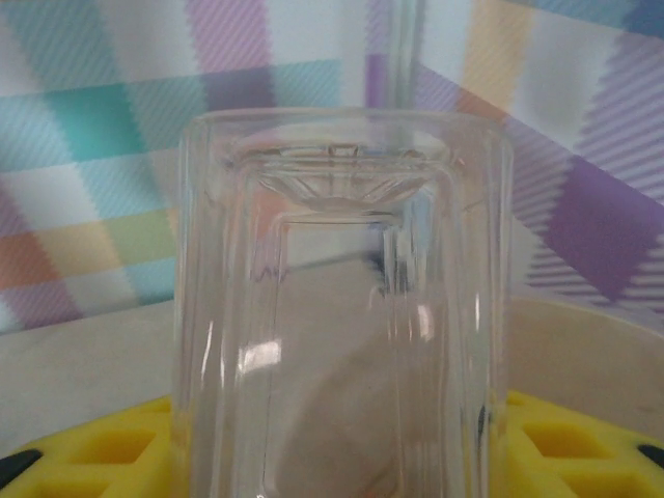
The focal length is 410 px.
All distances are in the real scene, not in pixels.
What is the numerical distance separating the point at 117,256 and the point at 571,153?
590mm

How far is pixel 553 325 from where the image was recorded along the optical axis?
0.806 ft

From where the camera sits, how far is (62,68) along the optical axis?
0.446 meters

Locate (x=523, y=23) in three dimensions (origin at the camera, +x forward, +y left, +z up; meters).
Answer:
(0.344, -0.167, 0.193)

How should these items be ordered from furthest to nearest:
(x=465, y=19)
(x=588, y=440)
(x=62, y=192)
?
(x=62, y=192)
(x=465, y=19)
(x=588, y=440)

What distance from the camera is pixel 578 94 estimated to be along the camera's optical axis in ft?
1.004

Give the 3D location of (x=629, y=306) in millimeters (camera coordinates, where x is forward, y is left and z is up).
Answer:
(300, -224, -42)

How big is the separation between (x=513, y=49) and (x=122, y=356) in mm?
614

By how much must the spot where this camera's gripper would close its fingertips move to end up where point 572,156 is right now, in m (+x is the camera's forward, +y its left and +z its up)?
(0.231, -0.195, 0.111)

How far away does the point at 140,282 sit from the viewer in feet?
2.122

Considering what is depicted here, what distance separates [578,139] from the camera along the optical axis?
1.030 feet

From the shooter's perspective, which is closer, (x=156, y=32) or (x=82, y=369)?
(x=156, y=32)

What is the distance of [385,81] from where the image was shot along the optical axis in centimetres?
55.8

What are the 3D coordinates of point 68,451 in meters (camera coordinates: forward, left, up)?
(0.062, 0.040, -0.031)

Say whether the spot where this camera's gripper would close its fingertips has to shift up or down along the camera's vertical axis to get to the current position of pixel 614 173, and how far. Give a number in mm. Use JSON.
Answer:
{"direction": "up", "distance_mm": 90}

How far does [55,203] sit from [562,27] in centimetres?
59.5

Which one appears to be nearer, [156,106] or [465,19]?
[465,19]

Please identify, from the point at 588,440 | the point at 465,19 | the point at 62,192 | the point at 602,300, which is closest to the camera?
the point at 588,440

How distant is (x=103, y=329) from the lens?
0.627 metres

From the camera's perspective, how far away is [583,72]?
0.298 metres

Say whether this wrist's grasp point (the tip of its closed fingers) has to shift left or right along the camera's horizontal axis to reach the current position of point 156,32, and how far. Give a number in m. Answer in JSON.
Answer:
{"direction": "left", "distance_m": 0.192}

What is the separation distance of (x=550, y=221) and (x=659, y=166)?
10.5cm

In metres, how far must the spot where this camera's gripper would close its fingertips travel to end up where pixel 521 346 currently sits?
0.205

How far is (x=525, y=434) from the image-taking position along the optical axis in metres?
0.067

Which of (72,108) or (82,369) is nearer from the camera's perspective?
(72,108)

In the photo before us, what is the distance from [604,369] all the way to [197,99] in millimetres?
495

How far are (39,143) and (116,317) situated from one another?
0.284m
